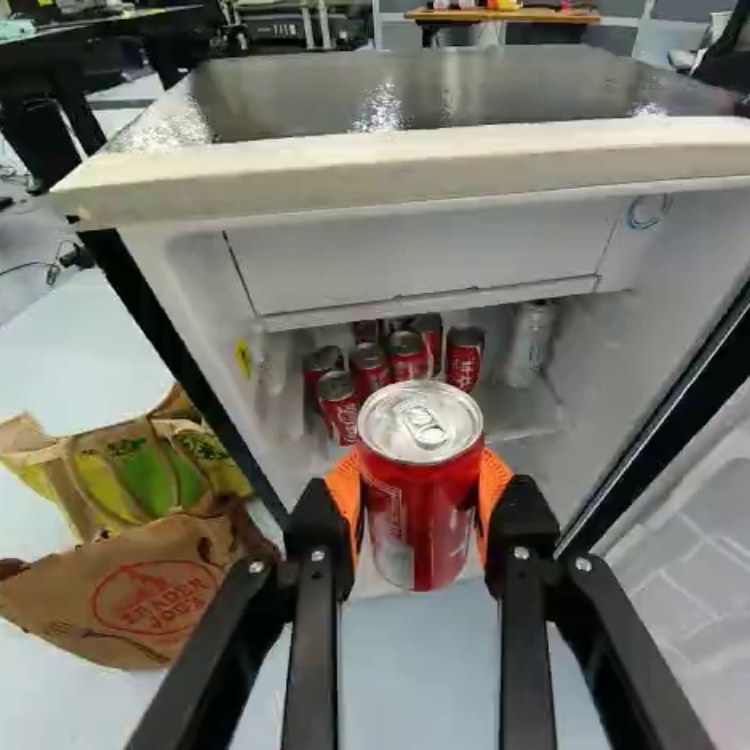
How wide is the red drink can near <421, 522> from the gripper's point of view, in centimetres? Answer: 5.0
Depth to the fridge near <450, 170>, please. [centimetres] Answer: 20.1
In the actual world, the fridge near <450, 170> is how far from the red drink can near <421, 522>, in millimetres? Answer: 179
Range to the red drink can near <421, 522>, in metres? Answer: 0.169
